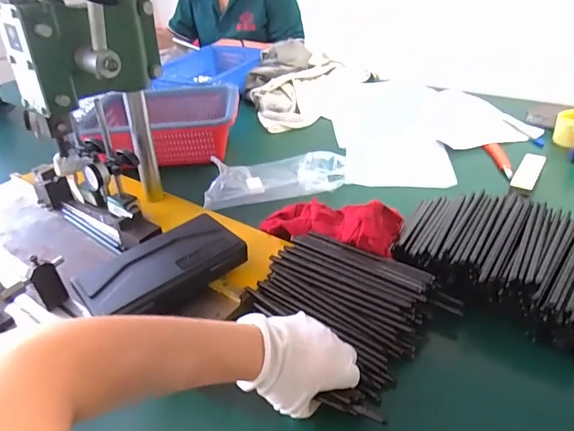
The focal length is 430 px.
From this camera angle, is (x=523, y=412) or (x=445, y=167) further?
(x=445, y=167)

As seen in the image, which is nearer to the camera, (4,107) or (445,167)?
(445,167)

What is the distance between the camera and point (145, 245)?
55.6 centimetres

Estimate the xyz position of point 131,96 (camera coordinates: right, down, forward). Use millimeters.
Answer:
(-232, -178, 636)

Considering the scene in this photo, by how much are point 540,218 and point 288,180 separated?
399 millimetres

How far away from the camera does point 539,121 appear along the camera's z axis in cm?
87.4

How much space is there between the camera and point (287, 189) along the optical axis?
77.5 cm

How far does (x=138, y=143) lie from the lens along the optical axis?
0.67 metres

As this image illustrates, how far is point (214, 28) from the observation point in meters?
1.36

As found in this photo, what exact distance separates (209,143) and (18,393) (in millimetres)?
650

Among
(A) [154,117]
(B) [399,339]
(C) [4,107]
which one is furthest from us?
(C) [4,107]

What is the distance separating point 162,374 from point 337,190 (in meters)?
0.52

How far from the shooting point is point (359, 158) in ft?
2.75

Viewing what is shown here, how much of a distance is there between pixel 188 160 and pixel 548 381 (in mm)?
639

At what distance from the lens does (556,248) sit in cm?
51.4

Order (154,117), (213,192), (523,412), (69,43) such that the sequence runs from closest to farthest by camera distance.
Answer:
(69,43)
(523,412)
(213,192)
(154,117)

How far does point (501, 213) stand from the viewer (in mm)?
578

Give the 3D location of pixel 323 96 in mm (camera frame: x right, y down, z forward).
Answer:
(87, -287, 1040)

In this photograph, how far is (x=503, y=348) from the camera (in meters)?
0.50

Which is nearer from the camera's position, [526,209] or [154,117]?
[526,209]

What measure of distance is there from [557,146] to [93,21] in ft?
2.63

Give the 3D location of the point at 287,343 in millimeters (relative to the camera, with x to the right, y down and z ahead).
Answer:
(0, 114, 384)

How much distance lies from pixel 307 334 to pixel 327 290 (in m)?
0.10
